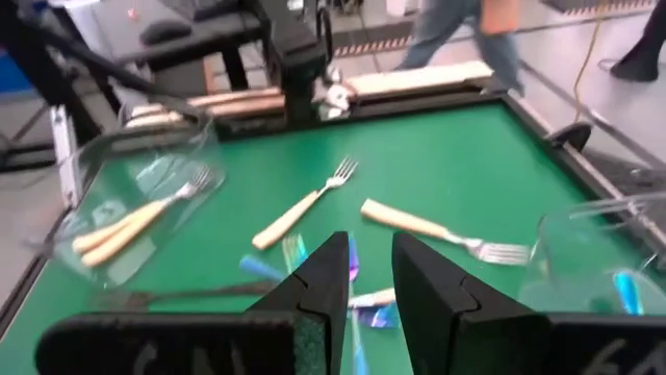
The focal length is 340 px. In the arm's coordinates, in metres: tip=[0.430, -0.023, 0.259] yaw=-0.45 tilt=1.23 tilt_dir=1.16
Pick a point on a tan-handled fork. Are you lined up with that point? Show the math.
Tan-handled fork: at (274, 232)
Spot straight below the gripper: below the picture
Error right in the picture ~ -0.110 m
Error up in the picture ~ 0.228 m
Picture right, in the arm's axes = (cos(yaw), sin(yaw)) = (cos(-0.45), sin(-0.45)) = (0.900, -0.435)
Picture up, in the arm's axes = (-sin(yaw), cos(yaw)) = (0.435, 0.900)
Move = error right * picture right + error up * picture up = -0.110 * (0.900, -0.435) + 0.228 * (0.435, 0.900) = (0.000, 0.253) m
New position = tip + move = (0.430, -0.023) + (0.000, 0.253) = (0.430, 0.230) m
Distance to move = sqrt(0.000**2 + 0.253**2) = 0.253 m
Lined up (within 0.02 m)? 0.253 >= 0.02, so no
